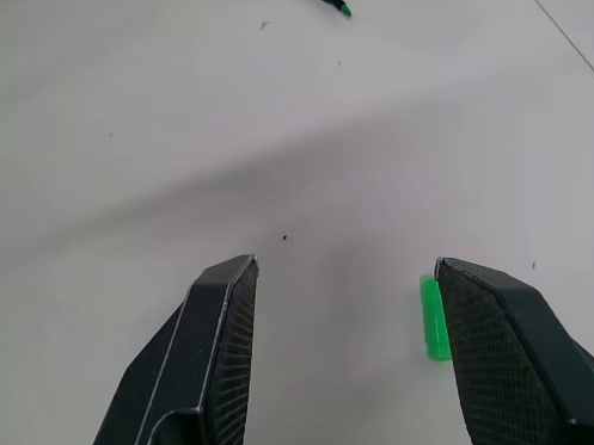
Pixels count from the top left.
which nearer the surface at (544, 352) or the surface at (465, 320) ... the surface at (544, 352)
which nearer the surface at (471, 383) or the surface at (182, 381) ... the surface at (182, 381)
the surface at (528, 363) depth ... 2.5 in
the surface at (532, 359) depth ... 2.5 in
range the surface at (532, 359) to the surface at (471, 383) ... 0.9 in
